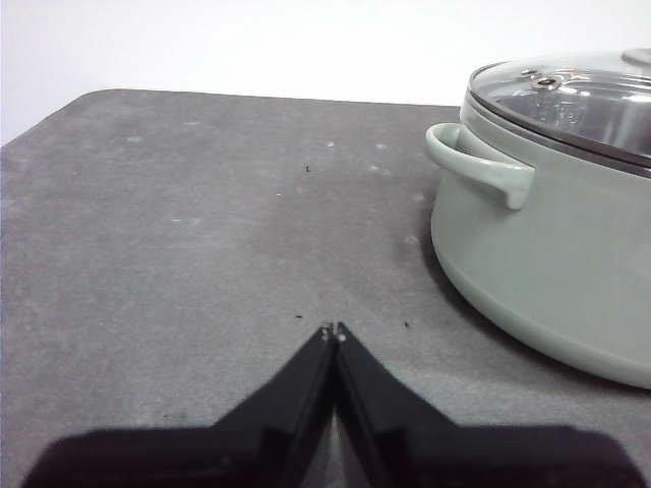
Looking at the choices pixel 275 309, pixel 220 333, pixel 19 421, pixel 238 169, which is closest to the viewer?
pixel 19 421

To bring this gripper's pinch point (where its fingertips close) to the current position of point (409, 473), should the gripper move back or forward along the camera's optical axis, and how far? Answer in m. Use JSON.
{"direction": "back", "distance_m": 0.080}

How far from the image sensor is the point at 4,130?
29.68 inches

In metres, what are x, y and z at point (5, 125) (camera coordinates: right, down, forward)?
(-0.531, -0.194, 0.751)

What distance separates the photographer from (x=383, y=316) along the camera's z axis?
31.7 centimetres

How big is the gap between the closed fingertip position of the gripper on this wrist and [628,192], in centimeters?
16.3

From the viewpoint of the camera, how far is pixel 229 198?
451mm

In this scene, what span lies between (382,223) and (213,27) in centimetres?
46.6

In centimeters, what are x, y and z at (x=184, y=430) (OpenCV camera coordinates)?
(-1.8, 2.3, 5.7)

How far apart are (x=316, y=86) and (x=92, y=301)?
0.550 m

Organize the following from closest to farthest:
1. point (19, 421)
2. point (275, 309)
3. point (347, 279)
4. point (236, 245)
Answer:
point (19, 421), point (275, 309), point (347, 279), point (236, 245)

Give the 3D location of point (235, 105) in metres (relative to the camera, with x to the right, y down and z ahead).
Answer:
(-0.149, -0.214, 0.710)

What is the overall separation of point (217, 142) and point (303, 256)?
27.2 cm

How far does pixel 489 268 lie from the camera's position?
279mm

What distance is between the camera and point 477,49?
0.737 metres

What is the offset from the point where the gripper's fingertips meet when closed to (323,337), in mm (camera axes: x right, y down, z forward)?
(-2, -3, -14)

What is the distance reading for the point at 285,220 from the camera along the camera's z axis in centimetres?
42.2

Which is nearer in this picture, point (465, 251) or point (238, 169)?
point (465, 251)

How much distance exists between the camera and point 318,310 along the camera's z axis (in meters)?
0.320

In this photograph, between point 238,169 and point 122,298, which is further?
point 238,169

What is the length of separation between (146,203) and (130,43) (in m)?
0.405

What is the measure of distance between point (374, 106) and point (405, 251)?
0.428 metres

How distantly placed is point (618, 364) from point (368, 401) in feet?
0.714

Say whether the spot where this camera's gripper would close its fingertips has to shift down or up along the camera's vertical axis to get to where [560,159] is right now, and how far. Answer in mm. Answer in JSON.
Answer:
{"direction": "up", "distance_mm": 69}

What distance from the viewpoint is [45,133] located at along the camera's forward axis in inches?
22.44

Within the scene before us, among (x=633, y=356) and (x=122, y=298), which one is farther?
(x=122, y=298)

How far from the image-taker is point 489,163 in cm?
24.0
